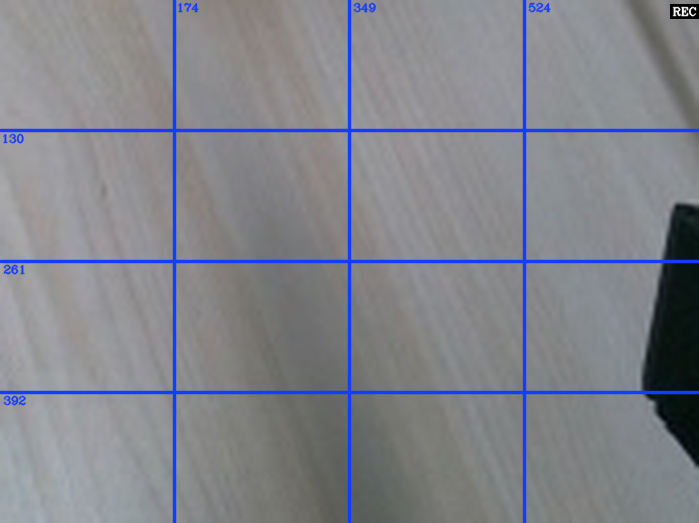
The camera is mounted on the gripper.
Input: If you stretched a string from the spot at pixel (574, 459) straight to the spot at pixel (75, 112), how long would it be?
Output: 12.6 centimetres
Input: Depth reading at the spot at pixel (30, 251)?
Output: 18.3 centimetres
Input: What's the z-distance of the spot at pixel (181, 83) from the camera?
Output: 18.8 centimetres
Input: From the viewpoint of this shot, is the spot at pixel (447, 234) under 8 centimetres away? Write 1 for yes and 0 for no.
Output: 0
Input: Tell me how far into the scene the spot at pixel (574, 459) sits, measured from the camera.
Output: 18.9 centimetres
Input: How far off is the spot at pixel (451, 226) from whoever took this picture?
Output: 19.1 centimetres
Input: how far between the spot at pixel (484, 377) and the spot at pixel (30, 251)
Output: 9.8 centimetres
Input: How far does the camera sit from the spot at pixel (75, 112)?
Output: 18.6 centimetres
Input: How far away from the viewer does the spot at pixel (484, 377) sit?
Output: 18.9 centimetres
